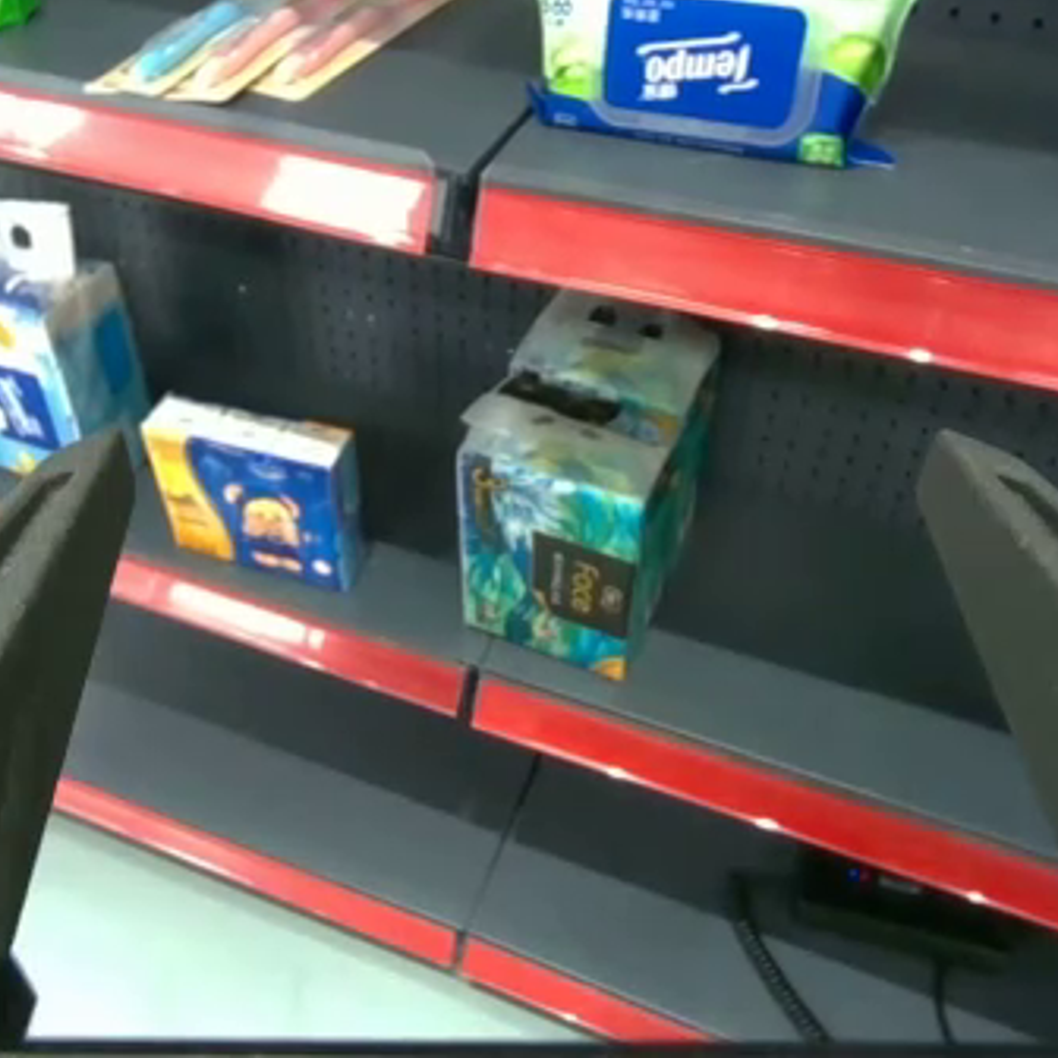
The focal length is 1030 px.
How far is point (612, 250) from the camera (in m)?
0.488
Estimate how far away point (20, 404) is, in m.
0.817
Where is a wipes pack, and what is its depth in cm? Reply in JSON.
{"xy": [719, 23], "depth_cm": 48.2}
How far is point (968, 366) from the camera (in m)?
0.449
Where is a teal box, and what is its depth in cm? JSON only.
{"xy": [33, 335], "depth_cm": 76.4}
